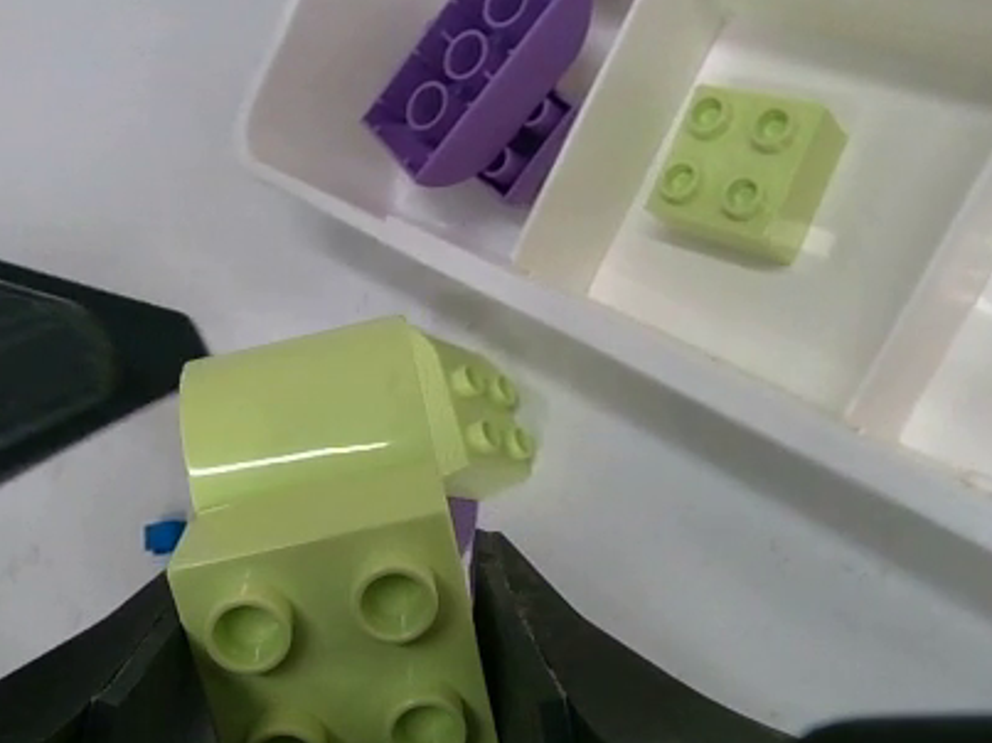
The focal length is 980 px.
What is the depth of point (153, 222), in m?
0.39
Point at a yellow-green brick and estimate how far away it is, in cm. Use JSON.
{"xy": [749, 166], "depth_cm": 21.5}
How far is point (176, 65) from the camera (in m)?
0.40
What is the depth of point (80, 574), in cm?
39.1
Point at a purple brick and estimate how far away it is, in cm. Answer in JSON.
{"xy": [488, 65], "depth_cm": 24.4}
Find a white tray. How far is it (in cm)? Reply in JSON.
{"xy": [963, 348], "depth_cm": 20.2}
